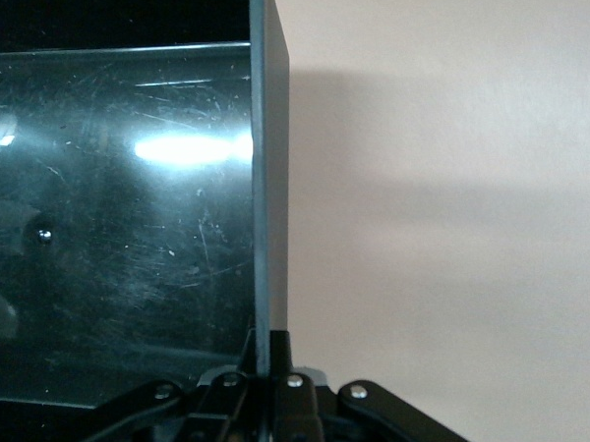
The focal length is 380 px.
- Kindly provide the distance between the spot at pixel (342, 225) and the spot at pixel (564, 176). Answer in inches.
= 6.9
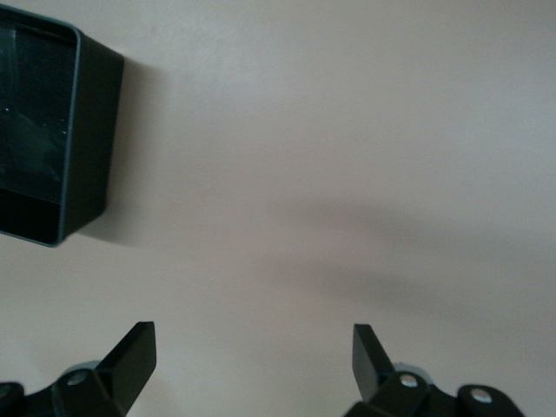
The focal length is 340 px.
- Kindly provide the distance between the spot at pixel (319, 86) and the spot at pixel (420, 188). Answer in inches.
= 7.2
